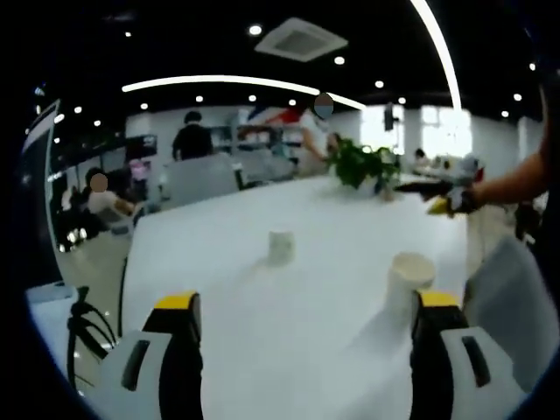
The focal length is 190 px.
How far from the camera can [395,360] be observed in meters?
0.175

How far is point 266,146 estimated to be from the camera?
5462 millimetres

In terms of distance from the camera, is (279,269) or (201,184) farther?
(201,184)

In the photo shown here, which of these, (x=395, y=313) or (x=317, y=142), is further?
(x=317, y=142)

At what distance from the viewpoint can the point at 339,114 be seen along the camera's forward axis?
229.58 inches

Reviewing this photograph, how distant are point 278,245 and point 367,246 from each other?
0.246 meters

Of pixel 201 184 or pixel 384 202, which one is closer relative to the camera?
pixel 384 202

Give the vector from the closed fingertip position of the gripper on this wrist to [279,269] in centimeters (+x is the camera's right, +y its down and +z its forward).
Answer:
(-4.0, 7.3, 28.2)

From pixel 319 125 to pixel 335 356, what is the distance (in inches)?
70.08

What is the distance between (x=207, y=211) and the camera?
0.809 metres

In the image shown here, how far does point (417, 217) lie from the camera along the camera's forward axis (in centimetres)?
66.1

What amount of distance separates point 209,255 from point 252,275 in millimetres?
156

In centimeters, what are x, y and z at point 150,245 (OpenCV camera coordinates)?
(-51.3, 10.6, 49.2)

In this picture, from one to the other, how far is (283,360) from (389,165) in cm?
90.5

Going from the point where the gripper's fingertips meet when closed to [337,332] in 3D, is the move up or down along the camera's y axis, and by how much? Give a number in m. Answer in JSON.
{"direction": "down", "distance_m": 0.133}

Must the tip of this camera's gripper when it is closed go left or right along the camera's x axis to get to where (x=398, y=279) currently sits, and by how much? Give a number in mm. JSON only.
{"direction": "right", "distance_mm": 135}

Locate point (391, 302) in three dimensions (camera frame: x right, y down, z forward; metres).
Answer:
(0.143, 0.134, 0.238)

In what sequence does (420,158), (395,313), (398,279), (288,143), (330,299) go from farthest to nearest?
(288,143) > (420,158) > (330,299) > (395,313) > (398,279)

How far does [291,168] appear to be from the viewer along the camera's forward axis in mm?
3160

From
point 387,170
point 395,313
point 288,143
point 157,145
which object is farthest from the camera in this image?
point 288,143

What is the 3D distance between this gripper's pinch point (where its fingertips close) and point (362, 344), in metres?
0.195

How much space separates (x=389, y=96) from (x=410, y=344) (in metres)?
6.089

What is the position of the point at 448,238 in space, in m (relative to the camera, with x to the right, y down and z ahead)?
(0.506, 0.079, 0.474)

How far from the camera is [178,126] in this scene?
3.757 metres

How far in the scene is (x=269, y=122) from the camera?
5425mm

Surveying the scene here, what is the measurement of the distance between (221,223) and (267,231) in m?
0.206

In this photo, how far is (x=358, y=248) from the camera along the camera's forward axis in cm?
48.1
